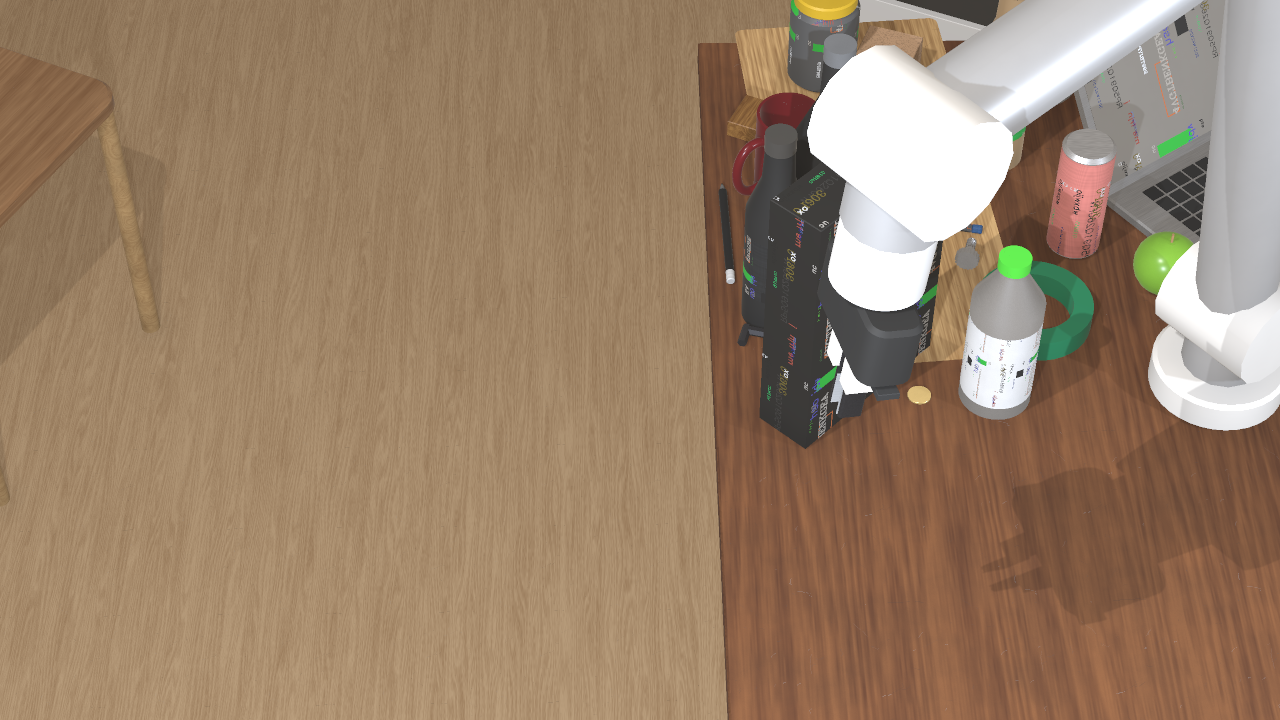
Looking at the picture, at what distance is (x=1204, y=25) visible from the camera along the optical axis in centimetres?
244.2

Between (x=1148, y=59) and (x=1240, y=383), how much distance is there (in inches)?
15.66

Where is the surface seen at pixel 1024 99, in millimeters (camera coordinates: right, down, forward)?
(267, -181, 1628)

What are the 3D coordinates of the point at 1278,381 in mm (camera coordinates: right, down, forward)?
(599, 20, 2199)

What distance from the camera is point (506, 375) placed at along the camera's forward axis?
3.490 m

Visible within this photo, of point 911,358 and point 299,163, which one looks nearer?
point 911,358

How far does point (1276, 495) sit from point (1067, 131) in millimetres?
523

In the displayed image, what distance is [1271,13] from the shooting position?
6.003ft

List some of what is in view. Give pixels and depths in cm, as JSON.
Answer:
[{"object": "pen", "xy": [726, 235], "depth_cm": 237.5}, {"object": "coin", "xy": [919, 395], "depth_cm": 223.2}]

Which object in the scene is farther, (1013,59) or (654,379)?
(654,379)

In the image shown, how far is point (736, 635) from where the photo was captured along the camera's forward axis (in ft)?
6.696

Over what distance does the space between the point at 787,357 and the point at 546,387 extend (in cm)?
137.6

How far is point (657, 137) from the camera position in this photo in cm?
385.8

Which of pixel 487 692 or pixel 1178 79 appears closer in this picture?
pixel 1178 79

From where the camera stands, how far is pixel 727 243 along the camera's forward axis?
236.7 cm

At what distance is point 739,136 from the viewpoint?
2.486 metres

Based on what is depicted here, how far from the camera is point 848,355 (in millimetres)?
1724

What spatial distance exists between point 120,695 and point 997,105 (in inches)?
73.00
